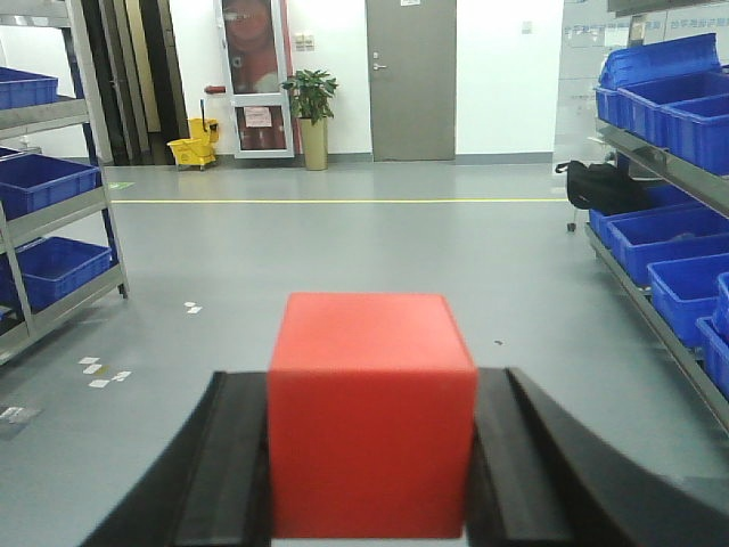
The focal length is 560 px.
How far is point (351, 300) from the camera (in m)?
0.108
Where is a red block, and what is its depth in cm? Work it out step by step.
Location: (373, 373)
Edge pixels: (269, 415), (472, 415)
Size in the image = 472 - 269 = 203 px
Physical size ≈ 3.2 cm
Distance = focal length * physical size / size in the image = 560 * 3.2 / 203 = 8.8 cm
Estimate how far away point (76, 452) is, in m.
1.685
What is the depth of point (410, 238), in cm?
332.0
